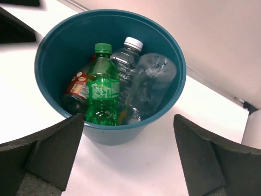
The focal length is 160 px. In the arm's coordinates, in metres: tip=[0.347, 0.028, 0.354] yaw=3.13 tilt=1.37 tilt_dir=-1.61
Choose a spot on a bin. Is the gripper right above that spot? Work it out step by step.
Bin: at (57, 53)
Where the gripper would land: (114, 160)
Gap right in the picture ≈ -0.120 m
Gap up in the picture ≈ 0.146 m
Picture right, in the arm's axes = (cos(yaw), sin(yaw)) = (cos(3.13), sin(3.13)) = (-1.000, 0.012)
Picture up, in the arm's axes = (-sin(yaw), cos(yaw)) = (-0.012, -1.000)
Move = gap right * picture right + gap up * picture up = -0.120 * (-1.000, 0.012) + 0.146 * (-0.012, -1.000) = (0.118, -0.147) m
New position = tip + move = (0.347, 0.028) + (0.118, -0.147) = (0.465, -0.119) m
Distance to move = sqrt(0.118^2 + (-0.147)^2) = 0.189 m
Lined up (within 0.02 m)? 0.189 >= 0.02, so no
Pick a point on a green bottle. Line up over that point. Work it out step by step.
Green bottle: at (101, 87)
Where the gripper would land: (114, 160)
Gap right in the picture ≈ -0.037 m
Gap up in the picture ≈ 0.089 m
Picture right, in the arm's axes = (cos(yaw), sin(yaw)) = (cos(3.13), sin(3.13)) = (-1.000, 0.012)
Picture up, in the arm's axes = (-sin(yaw), cos(yaw)) = (-0.012, -1.000)
Move = gap right * picture right + gap up * picture up = -0.037 * (-1.000, 0.012) + 0.089 * (-0.012, -1.000) = (0.036, -0.089) m
New position = tip + move = (0.347, 0.028) + (0.036, -0.089) = (0.383, -0.061) m
Distance to move = sqrt(0.036^2 + (-0.089)^2) = 0.096 m
Already lined up (within 0.02 m)? 0.096 >= 0.02, so no
